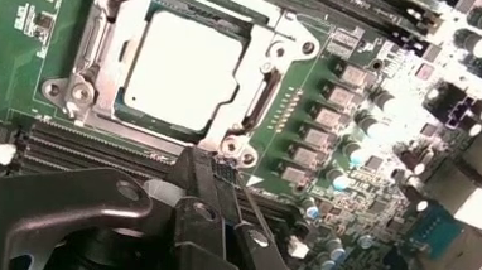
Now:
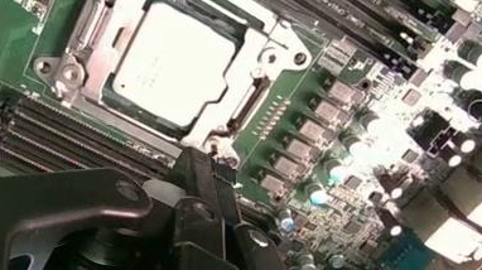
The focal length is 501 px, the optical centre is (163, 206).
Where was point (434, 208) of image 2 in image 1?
[459, 179]
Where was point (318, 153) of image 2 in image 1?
[336, 138]
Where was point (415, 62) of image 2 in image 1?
[426, 37]
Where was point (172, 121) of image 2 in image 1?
[186, 127]
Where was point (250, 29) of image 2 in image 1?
[255, 26]
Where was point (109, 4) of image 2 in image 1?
[111, 19]
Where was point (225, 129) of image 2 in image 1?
[240, 127]
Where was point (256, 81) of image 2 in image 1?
[267, 76]
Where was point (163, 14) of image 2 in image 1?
[166, 22]
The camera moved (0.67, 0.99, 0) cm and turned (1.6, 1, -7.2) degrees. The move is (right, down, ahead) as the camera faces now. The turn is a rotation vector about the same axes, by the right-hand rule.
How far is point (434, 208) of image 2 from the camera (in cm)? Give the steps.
In image 1: (459, 179)
Lens distortion: small
With the camera's turn undone = (459, 179) rotated by (-1.6, -1, 7.2) degrees = (447, 230)
Disparity in y = 230 - 208 = 22 px
Pixels from centre = 230 - 206 = 24 px
Depth = (focal length * move down - pixels from centre * move ahead) / disparity = (501 * 0.99 - 24 * 0) / 22 = (495.99 - 0) / 22 = 495.99 / 22 = 22.5 cm
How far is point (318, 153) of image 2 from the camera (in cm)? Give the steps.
In image 1: (336, 138)
Lens distortion: small
With the camera's turn undone = (336, 138) rotated by (-1.6, -1, 7.2) degrees = (332, 174)
Disparity in y = 174 - 153 = 21 px
Pixels from centre = 174 - 206 = -32 px
Depth = (focal length * move down - pixels from centre * move ahead) / disparity = (501 * 0.99 - (-32) * 0) / 21 = (495.99 - 0) / 21 = 495.99 / 21 = 23.6 cm
